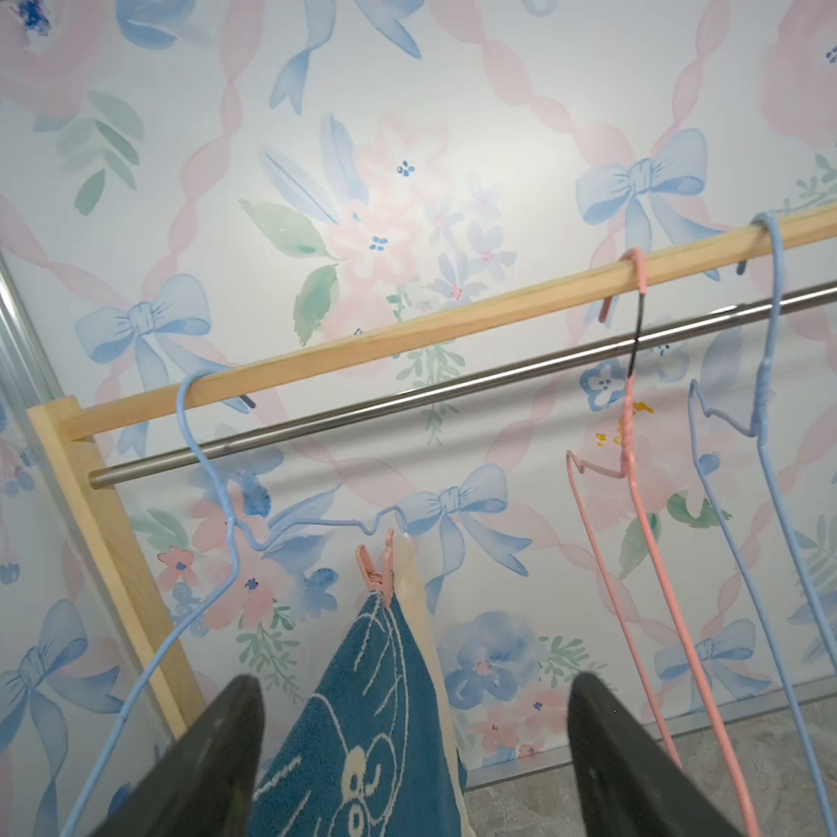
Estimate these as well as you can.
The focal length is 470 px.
the dark blue towel at x=359, y=732 above/below tool axis (wrist cam) - down by 23.4 centimetres
end effector to the dark blue towel at x=359, y=732 axial - 13.7 centimetres
the dark blue towel at x=359, y=732 offset left or right - left by 3.9 centimetres
